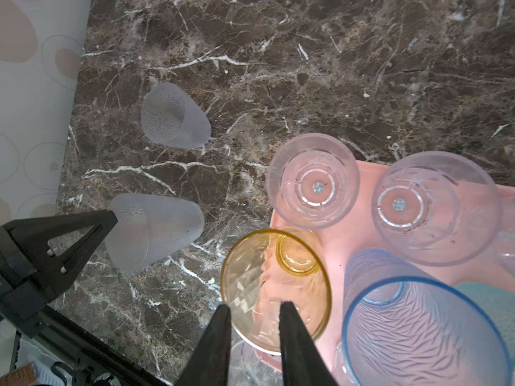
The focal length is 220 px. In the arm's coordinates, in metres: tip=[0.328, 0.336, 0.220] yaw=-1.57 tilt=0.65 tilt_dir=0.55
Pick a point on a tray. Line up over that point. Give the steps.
Tray: at (353, 235)
Going straight down, the gripper lands at: (310, 242)
Offset right in the image: about 0.052 m
Offset up in the image: about 0.011 m
Image right, in the arm's axes = (cos(yaw), sin(yaw)) = (cos(-1.57), sin(-1.57)) = (0.001, -1.000)
Image up, in the arm's axes = (-sin(yaw), cos(yaw)) = (1.000, 0.001)
Move = offset right * image right + offset up * image up = 0.052 * (0.001, -1.000) + 0.011 * (1.000, 0.001) = (0.011, -0.052) m
New position = tip + move = (0.328, 0.336) + (0.011, -0.052) = (0.339, 0.284) m
Length of the move = sqrt(0.011^2 + (-0.052)^2) = 0.053 m
Lined up before the move (within 0.02 m)? 0.053 >= 0.02, so no
